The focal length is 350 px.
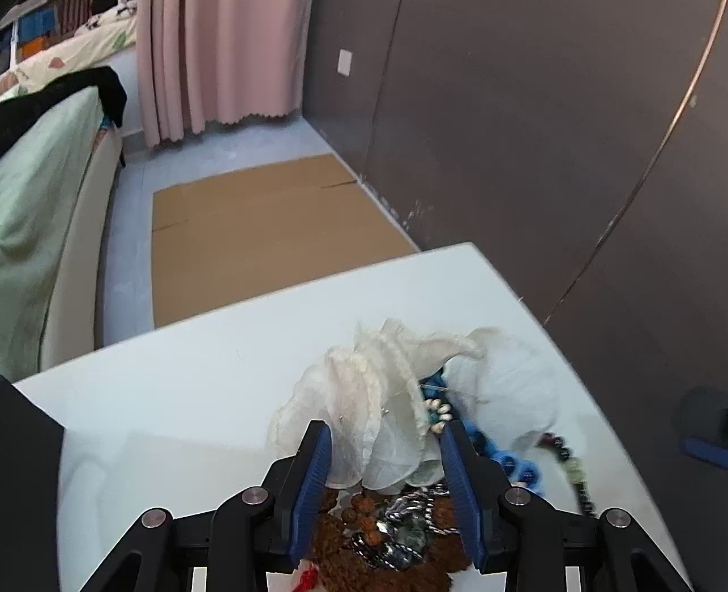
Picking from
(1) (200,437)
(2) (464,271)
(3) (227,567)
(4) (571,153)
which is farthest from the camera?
(4) (571,153)

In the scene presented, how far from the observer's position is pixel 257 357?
0.175 meters

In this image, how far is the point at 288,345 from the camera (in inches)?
7.16

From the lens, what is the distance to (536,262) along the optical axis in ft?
1.933

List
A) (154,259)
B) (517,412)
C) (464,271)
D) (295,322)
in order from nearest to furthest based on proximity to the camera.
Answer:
1. (517,412)
2. (295,322)
3. (464,271)
4. (154,259)

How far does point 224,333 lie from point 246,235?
0.789 m

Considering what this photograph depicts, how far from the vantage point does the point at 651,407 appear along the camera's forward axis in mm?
397

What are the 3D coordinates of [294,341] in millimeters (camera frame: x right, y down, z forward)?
(-37, 24, 184)

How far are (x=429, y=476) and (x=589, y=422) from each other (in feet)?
0.375

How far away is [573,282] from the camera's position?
0.522 meters

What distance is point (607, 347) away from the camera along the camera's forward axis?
1.559 ft

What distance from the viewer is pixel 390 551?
105 millimetres

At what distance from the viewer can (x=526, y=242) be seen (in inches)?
23.71

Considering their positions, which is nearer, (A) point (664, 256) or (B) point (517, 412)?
(B) point (517, 412)

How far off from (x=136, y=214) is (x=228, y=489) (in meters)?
1.125

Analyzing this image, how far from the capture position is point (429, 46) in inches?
26.04

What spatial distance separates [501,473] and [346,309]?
0.137 m

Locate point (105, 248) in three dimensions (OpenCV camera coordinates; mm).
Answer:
(-776, -169, 833)

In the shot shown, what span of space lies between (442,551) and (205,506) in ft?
0.339

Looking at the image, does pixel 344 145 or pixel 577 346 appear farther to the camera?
pixel 344 145

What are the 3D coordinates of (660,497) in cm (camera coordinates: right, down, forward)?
(52.4, 33.5, 36.5)

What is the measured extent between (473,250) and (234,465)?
0.210m

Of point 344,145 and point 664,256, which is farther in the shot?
point 344,145
